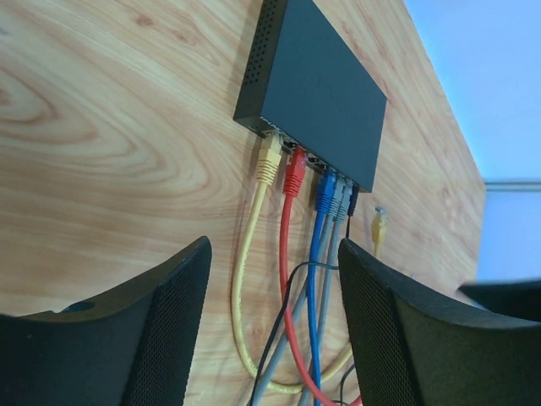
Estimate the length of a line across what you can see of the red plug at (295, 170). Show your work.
Real size: about 3.4 cm
Edge pixels: (290, 195), (300, 148)
Apparent size = sqrt((300 - 290)^2 + (195 - 148)^2) = 48 px
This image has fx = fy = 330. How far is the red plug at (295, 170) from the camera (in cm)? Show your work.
Distance = focal length * real size / apparent size = 330 * 3.4 / 48 = 23.4 cm
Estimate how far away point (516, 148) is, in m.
0.704
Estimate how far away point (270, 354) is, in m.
0.245
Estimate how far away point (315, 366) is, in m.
0.270
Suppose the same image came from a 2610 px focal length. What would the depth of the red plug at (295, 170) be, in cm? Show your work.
Distance = focal length * real size / apparent size = 2610 * 3.4 / 48 = 184.9 cm
